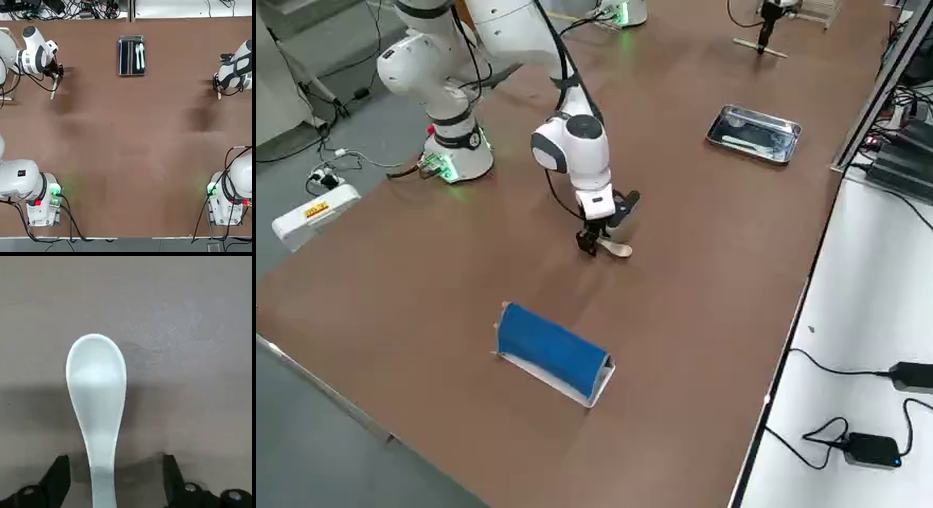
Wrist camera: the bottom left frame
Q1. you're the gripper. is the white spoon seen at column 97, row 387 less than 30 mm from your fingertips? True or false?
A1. false

